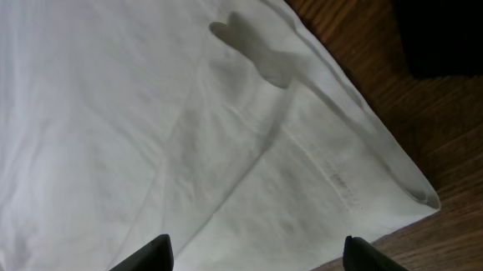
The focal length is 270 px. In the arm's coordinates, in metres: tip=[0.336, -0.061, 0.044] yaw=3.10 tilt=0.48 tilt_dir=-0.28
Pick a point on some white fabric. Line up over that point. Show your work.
White fabric: pixel (193, 130)
Where the gripper would land: (312, 186)
Offset right in the image ≈ -0.078 m
Offset up in the image ≈ 0.020 m
Image right, in the arm's axes = (cos(yaw), sin(yaw)) = (cos(3.10), sin(3.10)) = (-0.999, 0.042)
Image up, in the arm's axes = (-sin(yaw), cos(yaw)) = (-0.042, -0.999)
Move = offset right × image right + offset up × image up = -0.078 × (-0.999, 0.042) + 0.020 × (-0.042, -0.999) = (0.077, -0.023) m
Goal = tip + move = (0.336, -0.061) + (0.077, -0.023) = (0.413, -0.084) m
Length of the move = √(0.077² + (-0.023)²) = 0.080 m
Lined up before moving (within 0.02 m)? 0.080 ≥ 0.02, so no
